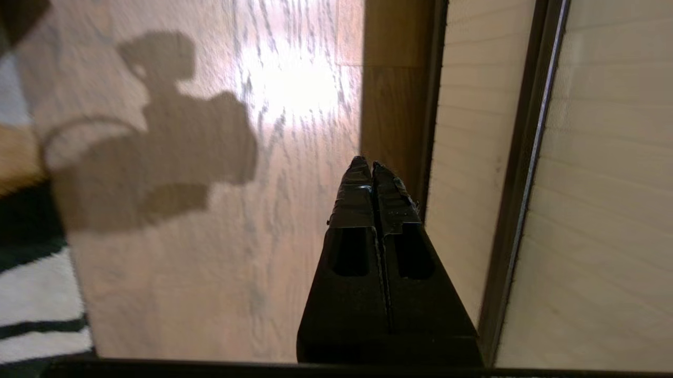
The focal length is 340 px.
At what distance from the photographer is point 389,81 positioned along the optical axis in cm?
47.3

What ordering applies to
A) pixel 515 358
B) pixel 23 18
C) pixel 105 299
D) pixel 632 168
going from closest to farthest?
1. pixel 632 168
2. pixel 515 358
3. pixel 23 18
4. pixel 105 299

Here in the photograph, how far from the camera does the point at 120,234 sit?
441 millimetres

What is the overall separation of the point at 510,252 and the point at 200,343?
48.2 cm

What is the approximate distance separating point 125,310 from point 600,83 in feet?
1.908

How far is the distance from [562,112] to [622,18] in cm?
5.9

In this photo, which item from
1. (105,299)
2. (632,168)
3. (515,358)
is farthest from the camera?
(105,299)

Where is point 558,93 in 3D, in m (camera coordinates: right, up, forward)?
(0.151, 0.066, 0.229)

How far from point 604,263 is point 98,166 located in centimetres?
50.6

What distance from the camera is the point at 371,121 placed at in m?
0.484

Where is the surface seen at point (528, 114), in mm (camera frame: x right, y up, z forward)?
(139, 56, 246)

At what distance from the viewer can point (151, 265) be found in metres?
0.465

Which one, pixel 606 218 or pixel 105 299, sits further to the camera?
pixel 105 299

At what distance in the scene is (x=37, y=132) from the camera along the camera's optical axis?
1.258 feet

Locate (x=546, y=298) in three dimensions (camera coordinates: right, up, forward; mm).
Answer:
(154, -79, 247)

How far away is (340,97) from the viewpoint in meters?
0.463

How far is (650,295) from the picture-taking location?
181 mm

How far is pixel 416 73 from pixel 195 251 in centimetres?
40.3

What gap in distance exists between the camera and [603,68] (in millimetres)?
198

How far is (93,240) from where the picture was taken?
43.4 centimetres

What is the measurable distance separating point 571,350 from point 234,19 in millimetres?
460

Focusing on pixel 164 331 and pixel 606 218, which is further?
pixel 164 331

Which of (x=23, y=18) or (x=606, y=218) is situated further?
(x=23, y=18)
